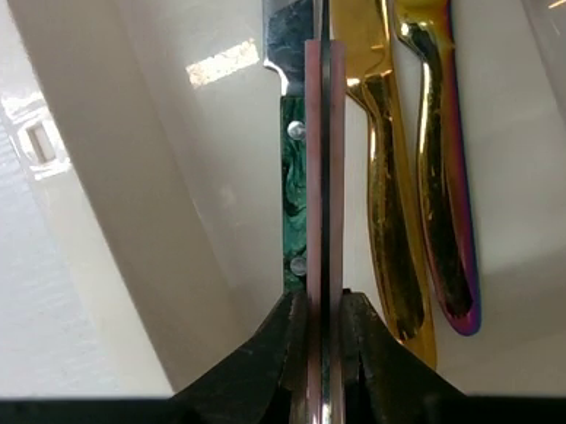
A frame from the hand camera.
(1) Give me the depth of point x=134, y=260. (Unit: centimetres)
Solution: 15.9
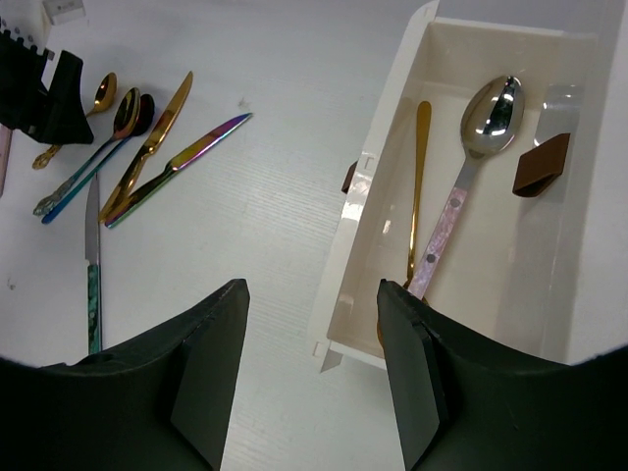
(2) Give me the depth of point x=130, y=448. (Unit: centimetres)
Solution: 6.3
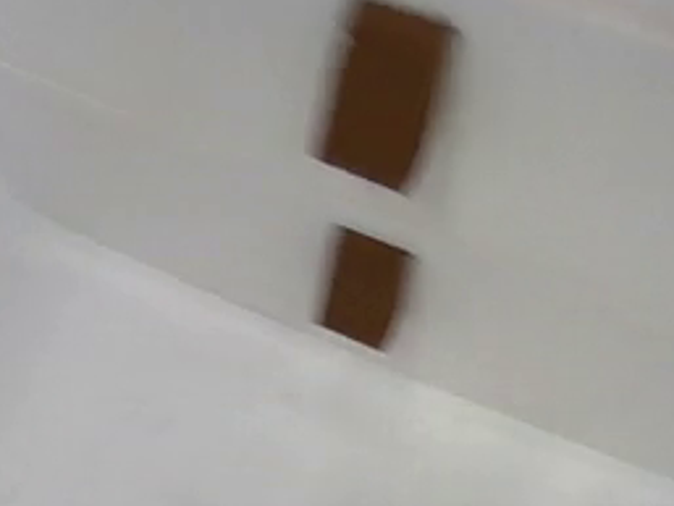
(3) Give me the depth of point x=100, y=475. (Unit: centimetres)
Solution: 29.5
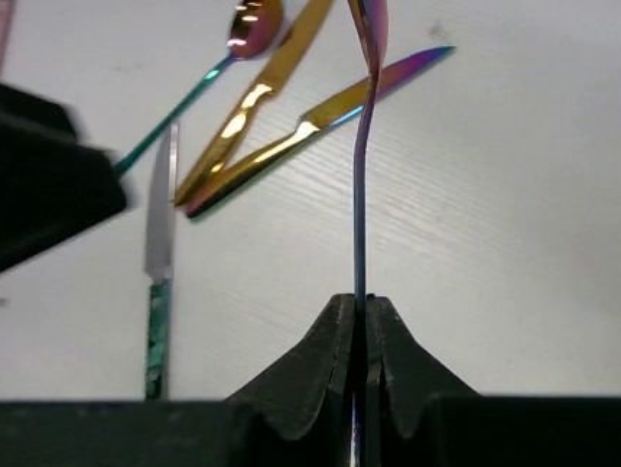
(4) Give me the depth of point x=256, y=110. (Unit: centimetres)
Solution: 40.4
